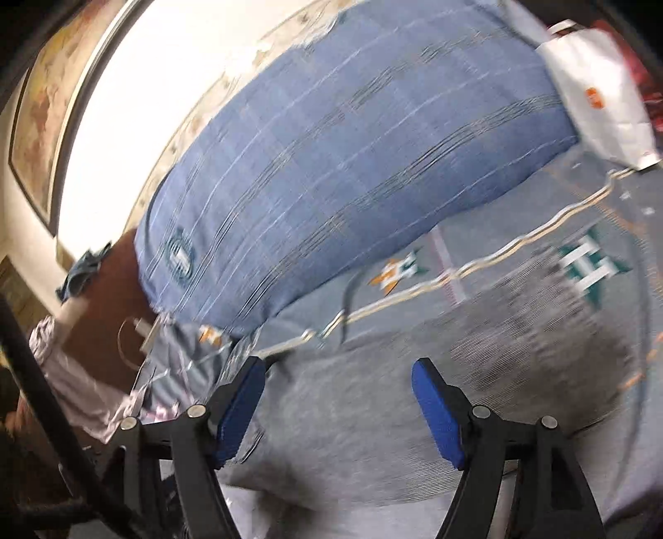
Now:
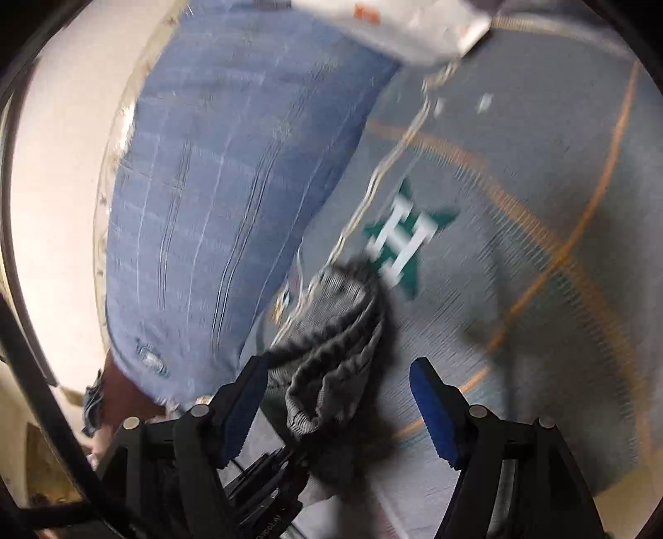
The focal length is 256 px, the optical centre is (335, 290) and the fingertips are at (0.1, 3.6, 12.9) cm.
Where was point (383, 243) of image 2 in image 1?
[570, 263]
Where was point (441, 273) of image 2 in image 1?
[618, 302]
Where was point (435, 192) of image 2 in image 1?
[617, 248]
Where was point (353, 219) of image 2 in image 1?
[534, 232]
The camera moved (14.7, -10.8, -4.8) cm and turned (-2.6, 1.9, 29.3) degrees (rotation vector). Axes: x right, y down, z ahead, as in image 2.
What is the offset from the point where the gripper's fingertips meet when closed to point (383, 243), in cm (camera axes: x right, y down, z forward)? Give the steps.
In image 1: (570, 263)
Lens distortion: too large to triangulate
Depth ≈ 23.2 cm
Right of the camera ≈ 4.5 cm
Down from the camera ≈ -4.4 cm
Offset = (right, down, depth) − fingertips = (4.5, -4.4, 23.2) − (0.1, 3.6, 12.9) = (4.4, -8.0, 10.3) cm
Between the fingers? no
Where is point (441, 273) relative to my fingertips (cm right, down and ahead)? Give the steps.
In image 1: (618, 302)
Lens distortion: too large to triangulate
Depth ≈ 17.3 cm
Right of the camera ≈ 7.6 cm
Down from the camera ≈ -1.2 cm
Offset = (right, down, depth) − fingertips = (7.6, -1.2, 17.3) − (0.1, 3.6, 12.9) = (7.5, -4.8, 4.4) cm
Between the fingers? no
